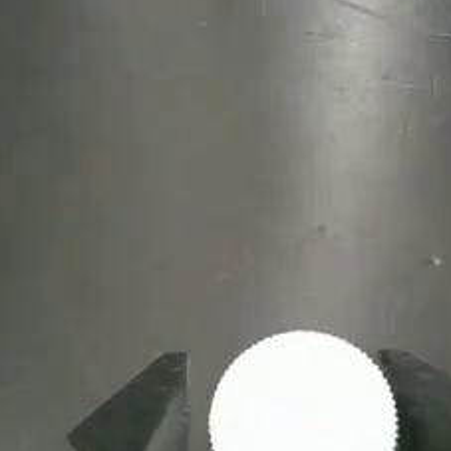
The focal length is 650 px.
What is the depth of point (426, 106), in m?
0.17
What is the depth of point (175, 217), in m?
0.17
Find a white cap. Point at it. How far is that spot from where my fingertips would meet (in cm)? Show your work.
Where the fingertips would meet: pixel (297, 383), depth ≈ 10.9 cm
White cap: pixel (302, 420), depth ≈ 8.9 cm
Ahead = object depth - fingertip depth = 8.9 - 10.9 = -2.0 cm
Right of the fingertips ≈ -0.1 cm
Down from the fingertips ≈ 0.2 cm
Total distance = sqrt(ahead^2 + right^2 + down^2) = sqrt((-2.0)^2 + (-0.1)^2 + 0.2^2) = 2.0 cm
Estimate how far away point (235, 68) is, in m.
0.19
